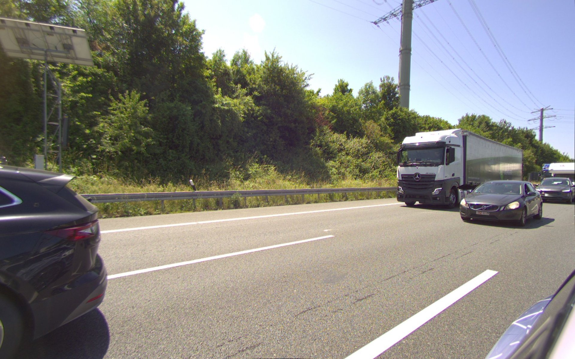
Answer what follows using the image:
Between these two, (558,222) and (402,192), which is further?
(402,192)

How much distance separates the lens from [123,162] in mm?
14540

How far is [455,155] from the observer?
14.1 meters

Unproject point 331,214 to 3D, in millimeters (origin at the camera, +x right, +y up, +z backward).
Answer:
(1900, -1439, -11692)

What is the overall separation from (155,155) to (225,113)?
6157mm

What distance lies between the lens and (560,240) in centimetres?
726

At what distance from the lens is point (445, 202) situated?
14.2 meters

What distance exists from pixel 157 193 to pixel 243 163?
8.63 meters

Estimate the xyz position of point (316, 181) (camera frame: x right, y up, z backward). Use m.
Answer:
(2.42, -0.41, -22.17)

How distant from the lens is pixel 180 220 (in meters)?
9.64

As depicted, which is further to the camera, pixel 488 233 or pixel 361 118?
pixel 361 118

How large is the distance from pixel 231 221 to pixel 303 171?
1417cm

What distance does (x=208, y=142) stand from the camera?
19.7 meters

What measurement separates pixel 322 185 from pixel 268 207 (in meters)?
7.78

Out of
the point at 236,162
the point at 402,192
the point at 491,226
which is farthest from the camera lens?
the point at 236,162

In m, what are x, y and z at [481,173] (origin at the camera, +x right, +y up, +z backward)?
(11.50, 0.13, -17.28)

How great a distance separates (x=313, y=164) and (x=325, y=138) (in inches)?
154

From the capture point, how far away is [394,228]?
866 cm

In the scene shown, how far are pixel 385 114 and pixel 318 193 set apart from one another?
98.4 feet

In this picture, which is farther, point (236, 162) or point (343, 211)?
point (236, 162)

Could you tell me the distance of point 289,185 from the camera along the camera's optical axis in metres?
16.7

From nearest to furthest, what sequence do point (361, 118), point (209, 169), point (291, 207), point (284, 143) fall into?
point (291, 207), point (209, 169), point (284, 143), point (361, 118)

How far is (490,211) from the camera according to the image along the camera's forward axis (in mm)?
9588
